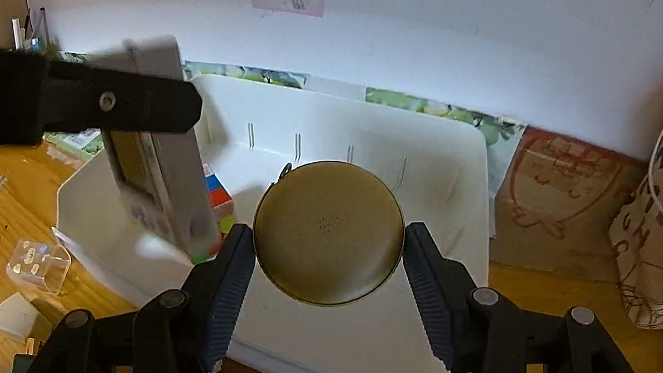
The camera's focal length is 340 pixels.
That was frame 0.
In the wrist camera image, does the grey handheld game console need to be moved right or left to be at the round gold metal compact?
right
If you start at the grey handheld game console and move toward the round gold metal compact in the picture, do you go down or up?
down
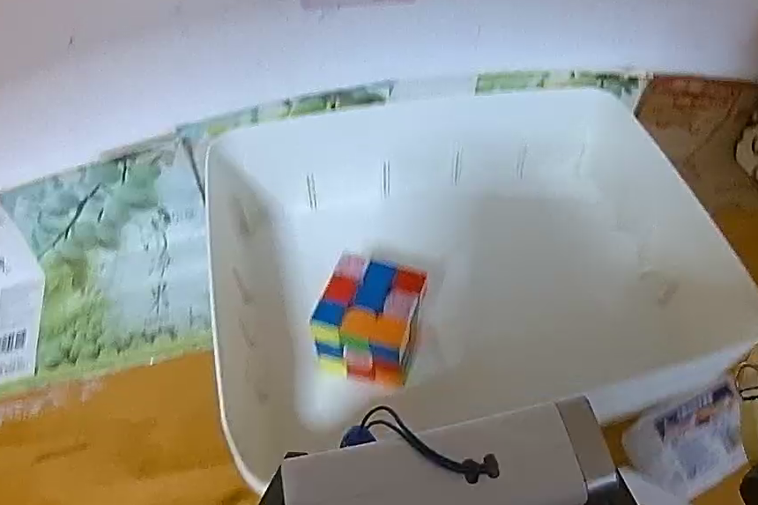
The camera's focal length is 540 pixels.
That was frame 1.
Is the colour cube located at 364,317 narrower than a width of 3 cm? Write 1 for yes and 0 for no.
0
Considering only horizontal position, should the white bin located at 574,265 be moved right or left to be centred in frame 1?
left
